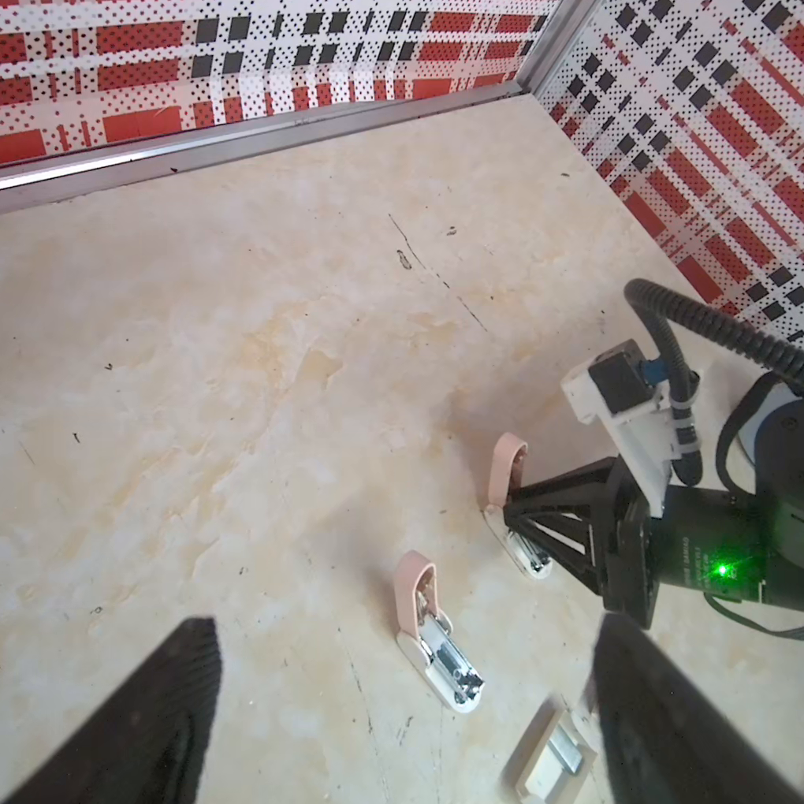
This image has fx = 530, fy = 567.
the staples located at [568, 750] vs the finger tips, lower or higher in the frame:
lower
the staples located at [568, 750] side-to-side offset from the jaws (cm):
right by 11.1
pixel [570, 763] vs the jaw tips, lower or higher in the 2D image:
lower
